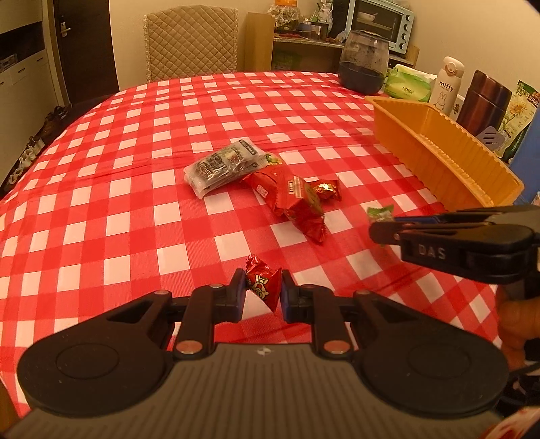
the spot at pixel x=166, y=221 camera distance - 238 millimeters.
the spot at pixel x=186, y=330 distance from viewpoint - 68 millimeters.
lens-to-spot at pixel x=455, y=128 distance - 365 millimeters.
the spot at pixel x=87, y=288 depth from viewpoint - 178 millimeters.
range the spot at pixel x=87, y=288 to the spot at pixel x=455, y=128 - 611 millimeters.
